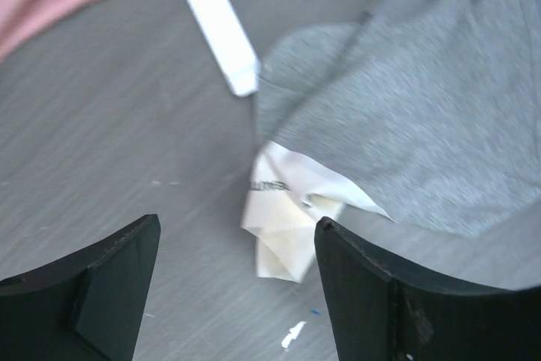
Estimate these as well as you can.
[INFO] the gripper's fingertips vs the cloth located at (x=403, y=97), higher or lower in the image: lower
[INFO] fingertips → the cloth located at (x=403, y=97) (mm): 202
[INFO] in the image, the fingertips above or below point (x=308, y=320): above
